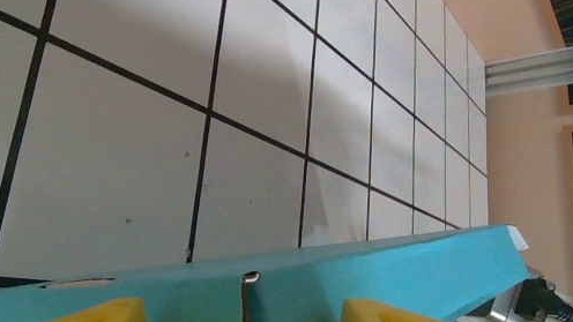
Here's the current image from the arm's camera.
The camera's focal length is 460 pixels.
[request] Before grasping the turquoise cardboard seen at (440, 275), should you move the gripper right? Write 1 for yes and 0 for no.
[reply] 1
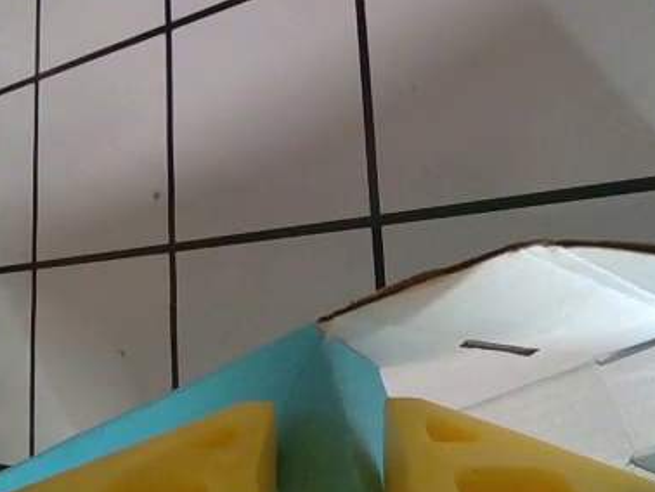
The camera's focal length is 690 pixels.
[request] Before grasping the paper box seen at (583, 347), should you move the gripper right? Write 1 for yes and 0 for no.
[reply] 1
